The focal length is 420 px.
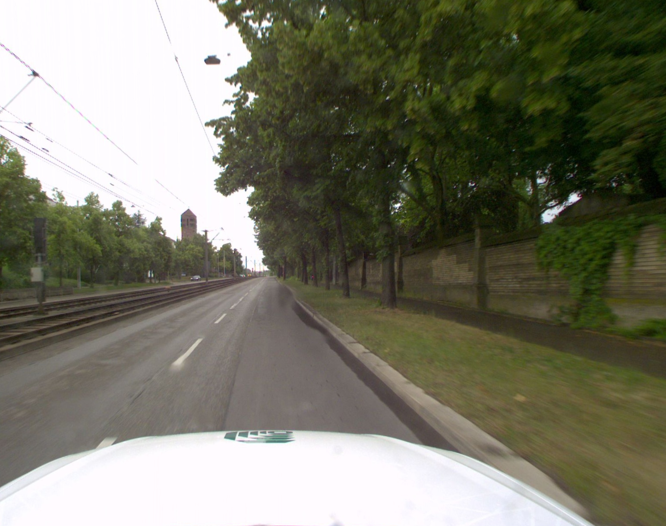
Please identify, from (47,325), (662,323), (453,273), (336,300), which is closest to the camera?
(662,323)

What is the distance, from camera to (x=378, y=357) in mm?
7086

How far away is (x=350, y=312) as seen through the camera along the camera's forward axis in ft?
44.5

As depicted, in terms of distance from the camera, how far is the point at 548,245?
37.8 ft

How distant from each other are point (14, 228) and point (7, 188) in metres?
2.95

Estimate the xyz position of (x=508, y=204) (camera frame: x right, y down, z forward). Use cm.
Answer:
(1517, -515, 4170)

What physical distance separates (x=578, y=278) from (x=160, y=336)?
31.8ft

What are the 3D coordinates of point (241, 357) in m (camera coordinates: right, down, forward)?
(-1.72, 1.70, 7.44)

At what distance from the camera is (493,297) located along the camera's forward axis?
48.3 ft

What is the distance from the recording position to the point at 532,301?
1275 centimetres

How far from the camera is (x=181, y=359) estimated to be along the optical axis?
23.3ft

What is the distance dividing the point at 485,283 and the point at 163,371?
11949mm

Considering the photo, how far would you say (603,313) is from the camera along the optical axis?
1014 centimetres

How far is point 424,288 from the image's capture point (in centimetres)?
2067

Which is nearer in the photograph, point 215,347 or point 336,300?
point 215,347

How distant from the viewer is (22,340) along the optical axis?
8270 mm

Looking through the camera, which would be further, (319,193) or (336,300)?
(336,300)

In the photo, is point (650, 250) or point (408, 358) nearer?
point (408, 358)

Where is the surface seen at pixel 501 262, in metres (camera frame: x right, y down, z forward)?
(5.04, -0.01, 14.32)

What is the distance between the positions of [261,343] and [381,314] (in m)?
5.03

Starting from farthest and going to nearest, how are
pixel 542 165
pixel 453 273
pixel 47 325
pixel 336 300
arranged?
pixel 336 300 → pixel 453 273 → pixel 542 165 → pixel 47 325

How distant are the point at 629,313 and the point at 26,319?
15816 mm

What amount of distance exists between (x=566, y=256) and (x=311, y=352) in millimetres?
6802
